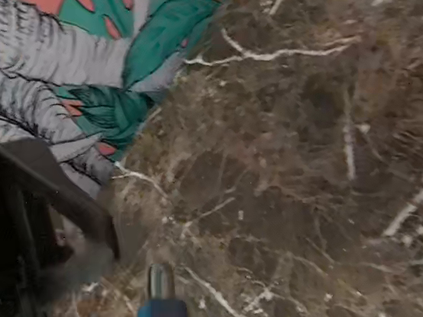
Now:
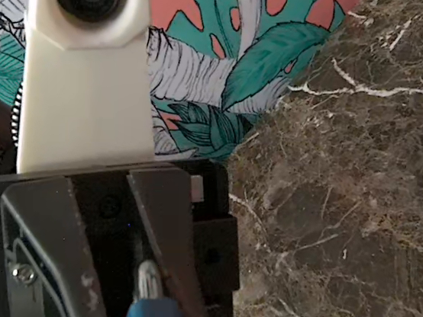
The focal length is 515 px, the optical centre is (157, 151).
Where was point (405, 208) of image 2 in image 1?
[290, 163]
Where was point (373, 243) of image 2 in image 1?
[265, 201]
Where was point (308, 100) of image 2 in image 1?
[202, 72]
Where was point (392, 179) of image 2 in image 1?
[278, 138]
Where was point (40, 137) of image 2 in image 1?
moved
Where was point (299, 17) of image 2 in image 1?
out of view
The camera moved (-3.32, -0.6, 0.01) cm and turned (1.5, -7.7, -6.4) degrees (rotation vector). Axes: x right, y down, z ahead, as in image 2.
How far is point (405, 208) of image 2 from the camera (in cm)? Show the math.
In image 1: (290, 163)
Lens distortion: small
With the camera's turn undone = (290, 163) rotated by (-1.5, 7.7, 6.4) degrees = (364, 197)
Shift in x = 364 - 405 = -41 px
Pixels from centre = 364 - 157 = 207 px
Depth = (focal length * move right - pixels from centre * move ahead) / shift = (515 * (-3.32) - 207 * 0.01) / (-41) = (-1709.8 - 2.07) / (-41) = -1711.87 / (-41) = 41.8 cm
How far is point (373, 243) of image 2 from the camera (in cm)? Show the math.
In image 1: (265, 201)
Lens distortion: small, but non-square pixels can throw off triangulation
Estimated depth: about 42.1 cm
